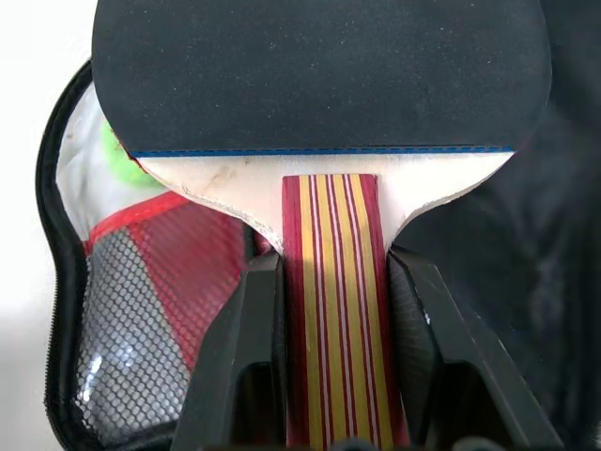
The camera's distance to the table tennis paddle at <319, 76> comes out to 0.105 m.
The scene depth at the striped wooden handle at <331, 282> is 0.081 m.
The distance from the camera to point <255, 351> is 0.061 m.
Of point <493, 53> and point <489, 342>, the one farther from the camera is point <493, 53>.
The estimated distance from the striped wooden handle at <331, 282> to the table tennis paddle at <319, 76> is 0.060 m.
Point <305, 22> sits 0.108 m from the camera.
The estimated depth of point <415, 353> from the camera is 0.067 m.
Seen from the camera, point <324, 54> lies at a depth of 0.106 m.
